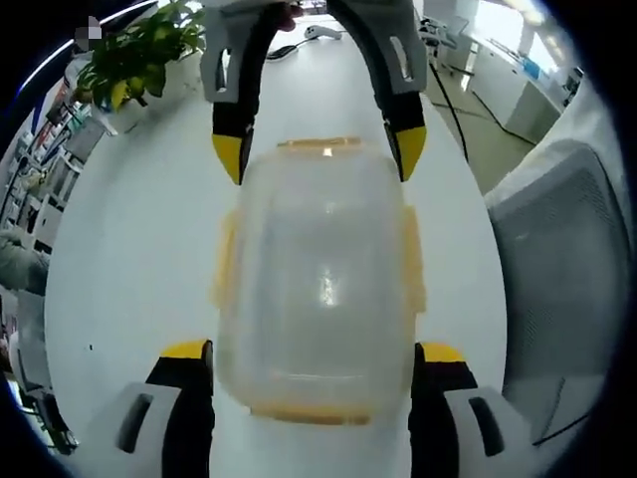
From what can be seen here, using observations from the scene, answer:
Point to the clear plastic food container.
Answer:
(317, 279)

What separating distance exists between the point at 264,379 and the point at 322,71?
505 millimetres

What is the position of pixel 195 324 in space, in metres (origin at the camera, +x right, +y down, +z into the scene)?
(-0.122, 0.079, 0.177)

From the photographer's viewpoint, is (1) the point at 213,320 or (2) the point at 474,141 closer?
(1) the point at 213,320

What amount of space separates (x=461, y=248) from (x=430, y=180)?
3.28 inches

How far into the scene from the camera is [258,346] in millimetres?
159

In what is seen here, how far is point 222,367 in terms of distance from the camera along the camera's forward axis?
6.24 inches

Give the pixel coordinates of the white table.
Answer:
[129, 249]

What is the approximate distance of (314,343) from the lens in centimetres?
15.8

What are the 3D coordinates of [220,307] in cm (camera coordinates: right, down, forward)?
(-9.2, 5.9, 18.2)

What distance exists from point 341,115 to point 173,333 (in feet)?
1.143

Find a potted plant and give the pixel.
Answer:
(134, 65)

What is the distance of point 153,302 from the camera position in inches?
7.47

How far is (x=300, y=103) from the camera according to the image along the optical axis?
27.8 cm

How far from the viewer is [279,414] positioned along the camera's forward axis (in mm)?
139

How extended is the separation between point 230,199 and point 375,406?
25.6cm

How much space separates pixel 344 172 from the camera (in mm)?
213

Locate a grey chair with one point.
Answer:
(562, 269)

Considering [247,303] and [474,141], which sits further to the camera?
[474,141]

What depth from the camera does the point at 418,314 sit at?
16.2 cm

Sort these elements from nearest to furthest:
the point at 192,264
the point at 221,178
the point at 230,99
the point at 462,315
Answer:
the point at 230,99 → the point at 462,315 → the point at 192,264 → the point at 221,178
